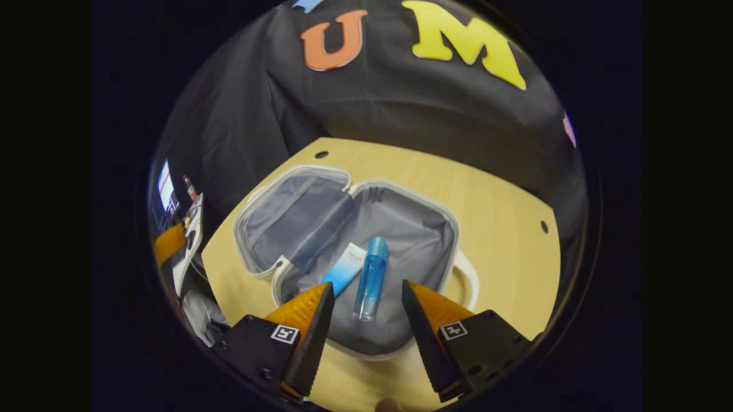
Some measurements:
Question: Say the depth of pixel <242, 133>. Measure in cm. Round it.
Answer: I'd say 53 centimetres.

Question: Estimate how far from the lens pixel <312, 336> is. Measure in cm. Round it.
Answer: I'd say 8 centimetres.

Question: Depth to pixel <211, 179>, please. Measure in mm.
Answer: Looks like 702 millimetres.

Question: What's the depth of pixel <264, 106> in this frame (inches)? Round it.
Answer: The depth is 18 inches.

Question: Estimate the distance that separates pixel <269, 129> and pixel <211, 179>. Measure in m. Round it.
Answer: Around 0.50 metres, point to point.

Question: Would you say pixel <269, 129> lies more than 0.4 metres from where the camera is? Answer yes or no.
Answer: yes

